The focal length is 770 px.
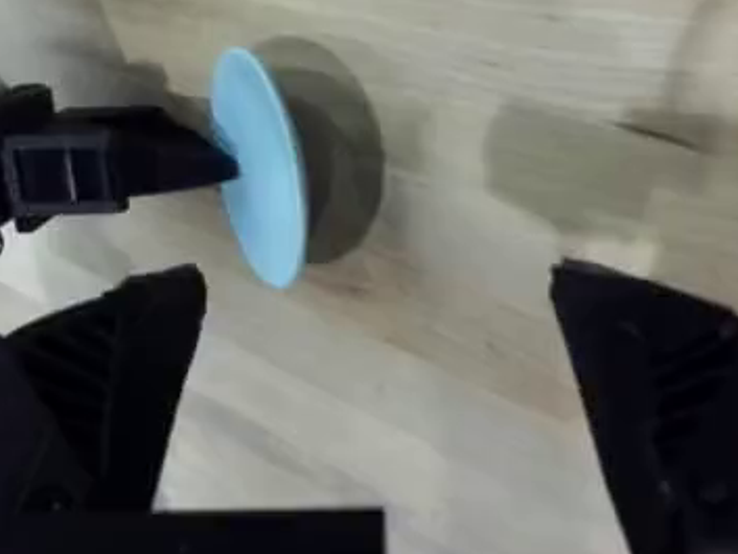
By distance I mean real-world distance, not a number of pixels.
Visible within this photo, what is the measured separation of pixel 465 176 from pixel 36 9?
298 millimetres

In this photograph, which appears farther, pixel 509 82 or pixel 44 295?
pixel 44 295

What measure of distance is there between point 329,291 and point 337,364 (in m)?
0.042

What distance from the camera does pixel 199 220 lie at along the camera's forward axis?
0.436 m

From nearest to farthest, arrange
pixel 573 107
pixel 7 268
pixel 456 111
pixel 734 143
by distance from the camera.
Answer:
pixel 734 143 < pixel 573 107 < pixel 456 111 < pixel 7 268

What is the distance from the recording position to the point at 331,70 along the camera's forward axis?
35.4 cm

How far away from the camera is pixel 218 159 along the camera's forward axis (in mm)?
382

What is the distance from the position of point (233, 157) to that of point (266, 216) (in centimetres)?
4.3

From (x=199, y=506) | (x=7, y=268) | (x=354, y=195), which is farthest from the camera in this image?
(x=7, y=268)

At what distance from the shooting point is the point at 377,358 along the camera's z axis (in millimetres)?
396

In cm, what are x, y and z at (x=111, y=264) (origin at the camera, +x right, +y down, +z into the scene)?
(-16.6, -0.8, 49.5)

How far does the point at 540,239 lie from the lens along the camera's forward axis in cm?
32.3

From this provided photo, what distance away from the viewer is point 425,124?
0.336m

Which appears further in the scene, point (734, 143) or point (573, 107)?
point (573, 107)

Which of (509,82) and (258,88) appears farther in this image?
(258,88)

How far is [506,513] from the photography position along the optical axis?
38.1cm

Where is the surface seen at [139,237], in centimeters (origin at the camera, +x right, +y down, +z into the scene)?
(-14.2, -2.5, 47.1)

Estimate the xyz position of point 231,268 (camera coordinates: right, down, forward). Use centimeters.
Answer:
(-7.8, -0.5, 43.4)

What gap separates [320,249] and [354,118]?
7.4 cm

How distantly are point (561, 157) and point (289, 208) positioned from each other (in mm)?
119

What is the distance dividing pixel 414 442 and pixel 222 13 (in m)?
0.239

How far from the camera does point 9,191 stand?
35.6 cm

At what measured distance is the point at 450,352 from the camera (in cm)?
36.8
